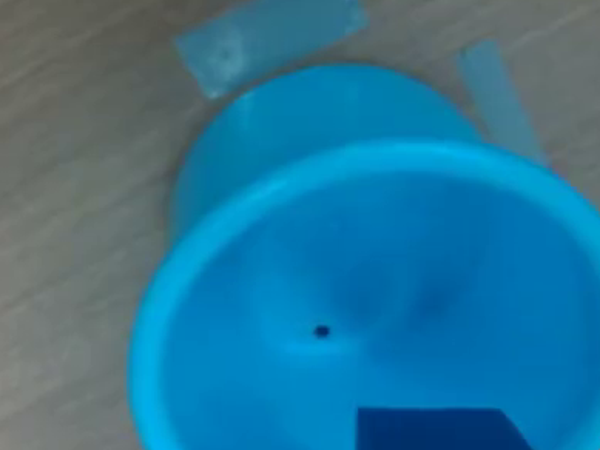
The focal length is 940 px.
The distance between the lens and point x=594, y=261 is 175 mm.
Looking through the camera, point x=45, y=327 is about 256 mm away.
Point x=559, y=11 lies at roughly 233 mm from the camera.
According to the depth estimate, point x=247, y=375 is 234 mm from the camera.
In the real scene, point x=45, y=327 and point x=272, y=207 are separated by 115 mm, point to point.
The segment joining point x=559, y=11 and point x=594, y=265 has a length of 82 mm.
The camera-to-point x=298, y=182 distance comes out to 165 mm.
